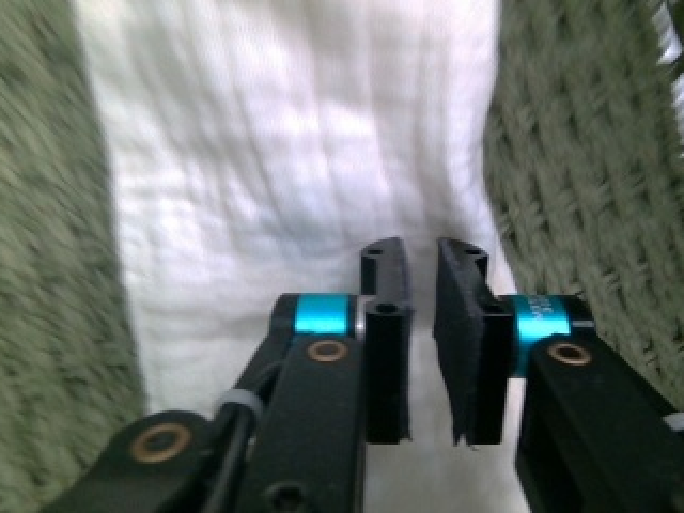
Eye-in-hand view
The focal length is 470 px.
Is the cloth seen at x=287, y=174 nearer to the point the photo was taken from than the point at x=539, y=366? nope
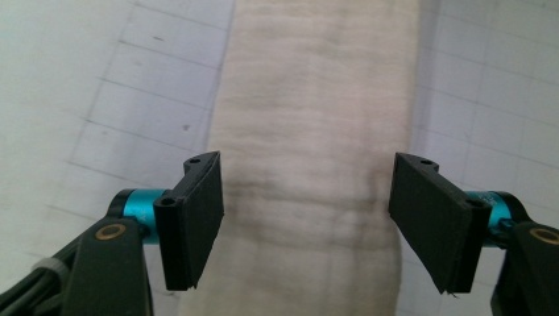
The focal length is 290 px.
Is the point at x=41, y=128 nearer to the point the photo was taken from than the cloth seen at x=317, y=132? nope
